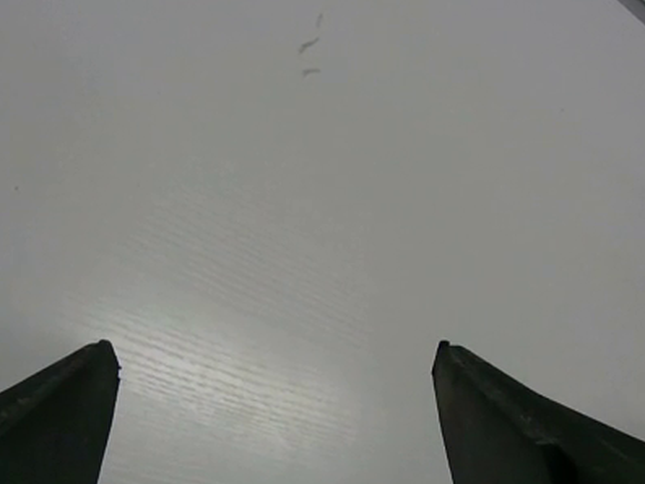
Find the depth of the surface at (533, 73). 516 mm.
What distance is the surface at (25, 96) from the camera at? 317 mm.
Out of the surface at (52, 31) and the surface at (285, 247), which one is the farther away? The surface at (285, 247).
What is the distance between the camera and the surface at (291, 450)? 363 mm.
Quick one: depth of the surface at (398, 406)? 405 mm.
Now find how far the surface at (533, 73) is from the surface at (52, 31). 360 mm.
